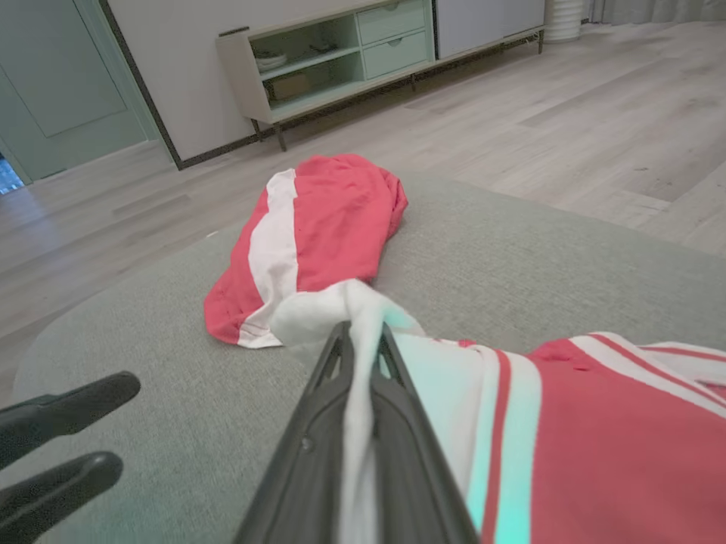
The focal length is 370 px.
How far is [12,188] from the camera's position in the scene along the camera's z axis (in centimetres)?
259.3

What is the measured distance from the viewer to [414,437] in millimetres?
63

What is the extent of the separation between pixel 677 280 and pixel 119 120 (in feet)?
10.17

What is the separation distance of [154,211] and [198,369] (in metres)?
1.62

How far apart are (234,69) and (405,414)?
208.7 cm

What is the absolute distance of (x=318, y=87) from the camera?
2.01 meters

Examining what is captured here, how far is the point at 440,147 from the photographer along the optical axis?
1.54 meters

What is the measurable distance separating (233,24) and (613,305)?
2.16 meters

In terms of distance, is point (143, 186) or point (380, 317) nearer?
point (380, 317)

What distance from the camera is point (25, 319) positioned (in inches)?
44.88

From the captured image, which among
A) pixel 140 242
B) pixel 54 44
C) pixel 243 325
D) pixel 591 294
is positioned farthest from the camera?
pixel 54 44

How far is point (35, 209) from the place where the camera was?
2.04m

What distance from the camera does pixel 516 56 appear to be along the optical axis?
2600 millimetres

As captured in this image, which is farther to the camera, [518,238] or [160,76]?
[160,76]

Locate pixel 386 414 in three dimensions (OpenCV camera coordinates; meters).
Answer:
(0.005, 0.027, 0.070)

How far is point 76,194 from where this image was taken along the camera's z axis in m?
2.10

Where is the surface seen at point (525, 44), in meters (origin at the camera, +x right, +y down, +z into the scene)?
(1.191, -1.668, 2.854)

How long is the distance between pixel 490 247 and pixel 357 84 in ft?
6.28

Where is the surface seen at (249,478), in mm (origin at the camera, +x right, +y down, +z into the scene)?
(-56, 102, 174)

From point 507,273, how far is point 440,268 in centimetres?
4.6

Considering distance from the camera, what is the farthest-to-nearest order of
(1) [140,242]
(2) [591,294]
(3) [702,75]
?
(3) [702,75] > (1) [140,242] > (2) [591,294]

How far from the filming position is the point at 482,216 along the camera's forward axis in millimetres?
342
